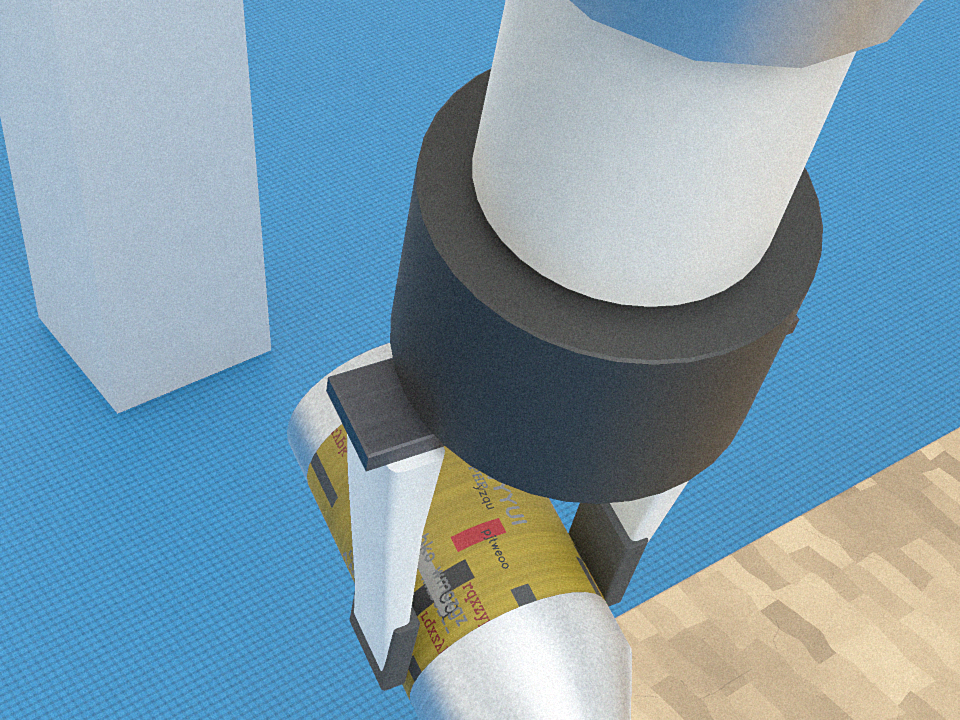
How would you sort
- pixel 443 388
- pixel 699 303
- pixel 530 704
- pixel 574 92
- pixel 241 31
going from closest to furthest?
pixel 574 92 < pixel 699 303 < pixel 443 388 < pixel 530 704 < pixel 241 31

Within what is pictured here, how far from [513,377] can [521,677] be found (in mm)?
130

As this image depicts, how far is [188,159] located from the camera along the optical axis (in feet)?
6.171

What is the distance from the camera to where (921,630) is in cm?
75.0

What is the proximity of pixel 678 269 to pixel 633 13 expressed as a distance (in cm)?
6.2

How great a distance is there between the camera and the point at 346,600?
1.806 m

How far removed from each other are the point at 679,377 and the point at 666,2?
0.083 metres

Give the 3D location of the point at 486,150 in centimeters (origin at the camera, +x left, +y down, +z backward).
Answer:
(-0.1, -3.6, -29.4)

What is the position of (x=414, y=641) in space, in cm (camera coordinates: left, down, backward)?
(1.6, 6.9, -41.3)

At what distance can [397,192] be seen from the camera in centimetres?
239.9

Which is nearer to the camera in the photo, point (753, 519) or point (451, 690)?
point (451, 690)

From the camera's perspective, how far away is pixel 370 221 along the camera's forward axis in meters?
2.343

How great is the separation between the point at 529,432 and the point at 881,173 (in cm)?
223.7

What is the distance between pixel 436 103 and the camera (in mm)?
2585

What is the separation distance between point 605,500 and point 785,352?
1846 mm

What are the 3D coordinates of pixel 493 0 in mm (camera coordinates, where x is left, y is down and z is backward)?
(-23, -603, -2840)

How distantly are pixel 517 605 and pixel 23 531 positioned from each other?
1.552m

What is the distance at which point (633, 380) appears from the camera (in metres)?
0.296

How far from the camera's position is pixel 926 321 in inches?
86.30

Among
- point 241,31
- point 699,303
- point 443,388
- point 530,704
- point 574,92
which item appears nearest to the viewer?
point 574,92

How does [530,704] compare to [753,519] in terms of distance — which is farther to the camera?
[753,519]

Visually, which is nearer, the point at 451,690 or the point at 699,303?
the point at 699,303

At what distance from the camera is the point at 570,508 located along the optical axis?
1918mm
